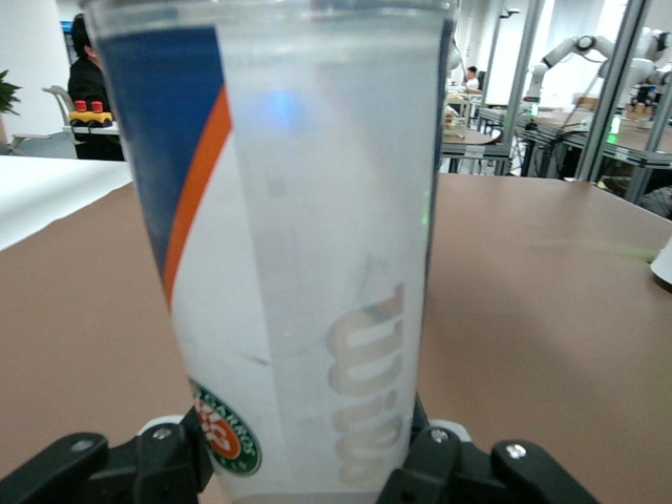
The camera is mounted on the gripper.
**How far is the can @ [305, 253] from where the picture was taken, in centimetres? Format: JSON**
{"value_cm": 7.3}

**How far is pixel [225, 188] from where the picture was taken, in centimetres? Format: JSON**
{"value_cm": 6.9}

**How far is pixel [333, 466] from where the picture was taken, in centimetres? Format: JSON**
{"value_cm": 9.8}

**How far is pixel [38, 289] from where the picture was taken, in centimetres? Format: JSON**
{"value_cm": 48.4}

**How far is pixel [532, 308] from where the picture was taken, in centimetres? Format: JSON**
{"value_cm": 49.4}

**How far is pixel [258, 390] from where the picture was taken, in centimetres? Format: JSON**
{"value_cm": 8.7}

